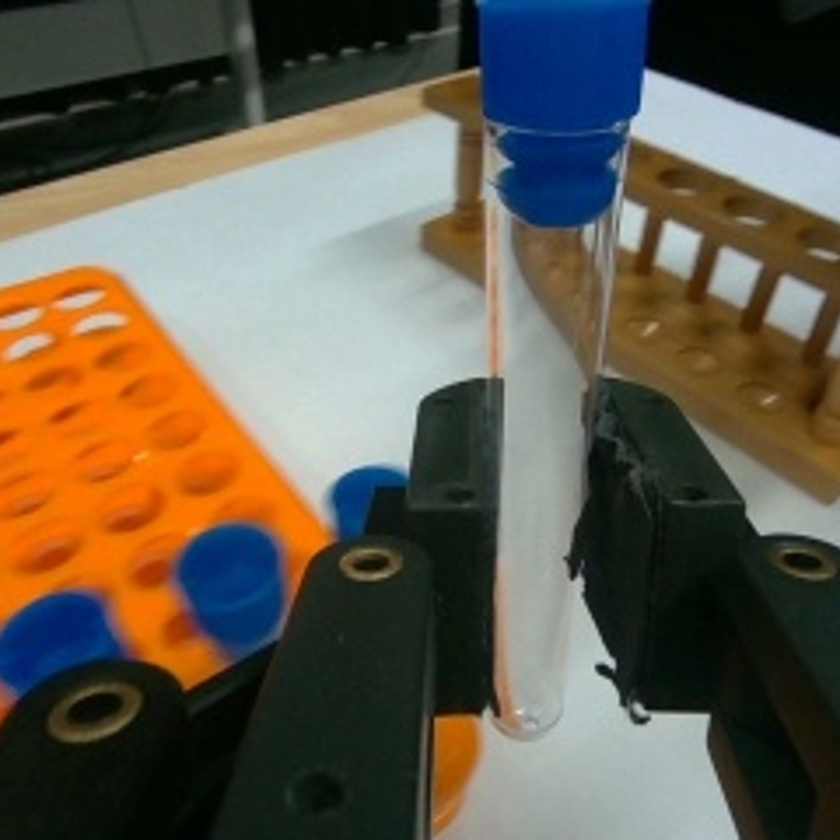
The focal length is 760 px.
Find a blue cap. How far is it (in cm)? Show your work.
Position in the image: (229, 568)
Edge pixels: (190, 608), (283, 567)
Apparent size = √((283 - 190)² + (608 - 567)²) = 102 px
Real size ≈ 1.4 cm
Distance from the camera = focal length · real size / apparent size = 760 · 1.4 / 102 = 10.4 cm
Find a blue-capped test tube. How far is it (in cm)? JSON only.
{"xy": [558, 43], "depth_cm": 5.7}
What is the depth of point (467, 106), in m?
0.337
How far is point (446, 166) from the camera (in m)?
0.486
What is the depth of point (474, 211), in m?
0.391
